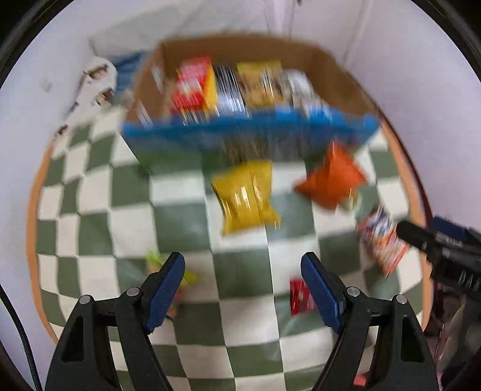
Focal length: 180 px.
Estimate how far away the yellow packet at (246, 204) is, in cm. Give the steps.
Actual size ≈ 8.2 cm
Edge pixels: (240, 165), (250, 227)
Size in the image = √((250 - 240)² + (227 - 165)²) = 63 px
Depth = focal length × actual size / size in the image = 180 × 8.2 / 63 = 23.4 cm
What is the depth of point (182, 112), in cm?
24.5
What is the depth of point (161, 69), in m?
0.26
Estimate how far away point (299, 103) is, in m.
0.28
